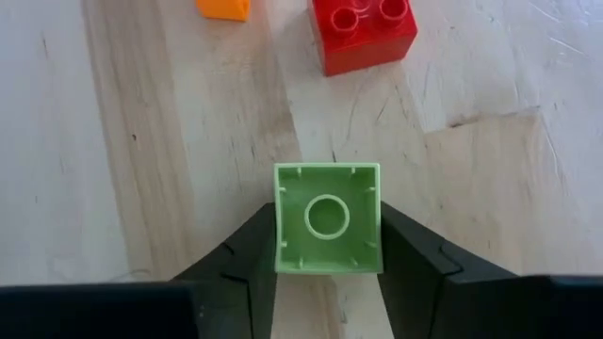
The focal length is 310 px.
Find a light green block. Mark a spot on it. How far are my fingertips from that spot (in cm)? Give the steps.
Where the fingertips would meet: at (329, 220), depth ≈ 10.9 cm
Light green block: at (328, 218), depth ≈ 9.2 cm
Ahead = object depth - fingertip depth = 9.2 - 10.9 = -1.7 cm
Right of the fingertips ≈ -0.2 cm
Down from the fingertips ≈ -0.3 cm
Distance = √(ahead² + right² + down²) = √((-1.7)² + (-0.2)² + (-0.3)²) = 1.7 cm
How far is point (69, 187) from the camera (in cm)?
11.9
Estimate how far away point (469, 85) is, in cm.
11.1
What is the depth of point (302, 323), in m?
0.105
